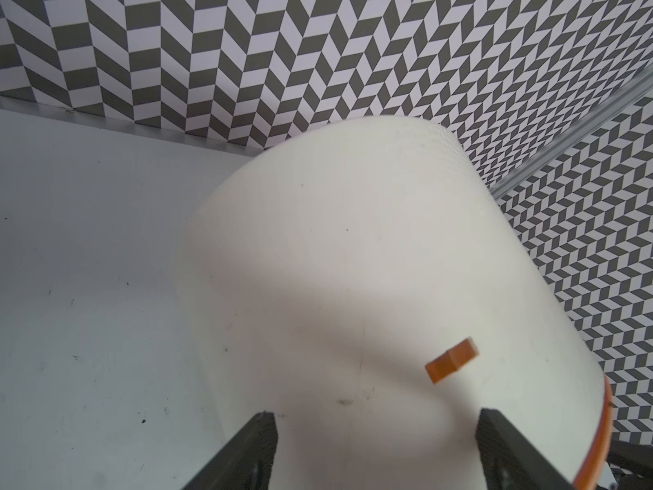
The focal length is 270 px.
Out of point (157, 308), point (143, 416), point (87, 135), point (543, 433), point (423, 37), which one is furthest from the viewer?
point (423, 37)

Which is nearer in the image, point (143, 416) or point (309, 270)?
point (309, 270)

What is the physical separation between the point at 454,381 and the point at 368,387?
32 mm

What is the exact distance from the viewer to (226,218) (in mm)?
129

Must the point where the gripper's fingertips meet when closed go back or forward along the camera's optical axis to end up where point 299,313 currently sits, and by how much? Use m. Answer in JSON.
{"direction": "forward", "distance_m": 0.018}

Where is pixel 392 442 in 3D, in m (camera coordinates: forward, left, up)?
(0.095, -0.024, -0.068)

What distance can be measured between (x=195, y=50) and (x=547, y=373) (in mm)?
383

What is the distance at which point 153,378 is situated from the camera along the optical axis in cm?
25.1

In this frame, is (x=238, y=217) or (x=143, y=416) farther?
(x=143, y=416)

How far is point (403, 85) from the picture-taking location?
392 millimetres

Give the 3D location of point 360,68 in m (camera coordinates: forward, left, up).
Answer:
(0.358, -0.047, 0.211)

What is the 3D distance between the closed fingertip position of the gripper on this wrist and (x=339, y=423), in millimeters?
15

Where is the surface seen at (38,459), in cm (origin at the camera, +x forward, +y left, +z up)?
(20.6, 19.6, -13.8)

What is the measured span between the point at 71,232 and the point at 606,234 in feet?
2.94

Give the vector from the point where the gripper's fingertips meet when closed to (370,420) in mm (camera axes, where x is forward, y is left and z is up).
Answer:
(6, -6, -7)

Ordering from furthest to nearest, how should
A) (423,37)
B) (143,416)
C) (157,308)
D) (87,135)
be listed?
(423,37) > (87,135) > (157,308) > (143,416)

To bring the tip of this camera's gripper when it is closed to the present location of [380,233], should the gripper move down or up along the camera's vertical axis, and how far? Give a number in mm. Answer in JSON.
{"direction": "up", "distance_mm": 59}

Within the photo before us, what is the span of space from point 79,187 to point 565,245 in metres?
0.88

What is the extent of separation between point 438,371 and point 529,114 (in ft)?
2.04

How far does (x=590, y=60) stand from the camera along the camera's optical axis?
0.43m

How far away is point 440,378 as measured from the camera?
0.10 meters

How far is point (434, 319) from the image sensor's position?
10.1 cm

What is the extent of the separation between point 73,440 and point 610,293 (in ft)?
2.90

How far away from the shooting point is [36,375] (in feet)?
0.73

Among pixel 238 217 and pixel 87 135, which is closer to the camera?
pixel 238 217

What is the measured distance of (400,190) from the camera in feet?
0.39

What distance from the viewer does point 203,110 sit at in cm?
36.2
